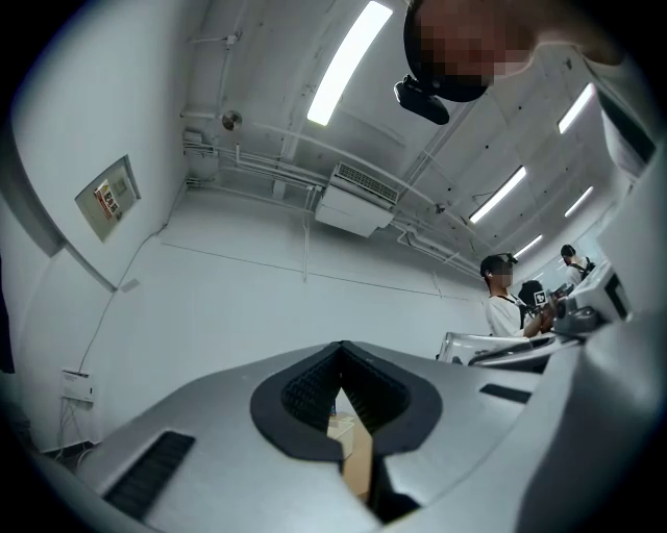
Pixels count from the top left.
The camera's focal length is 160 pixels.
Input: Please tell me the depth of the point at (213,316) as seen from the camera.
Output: ~1116 millimeters
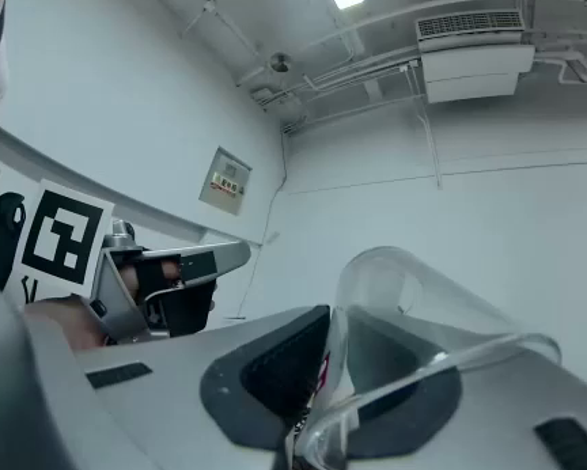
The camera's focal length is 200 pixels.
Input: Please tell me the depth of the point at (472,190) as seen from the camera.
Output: ~1229 millimeters
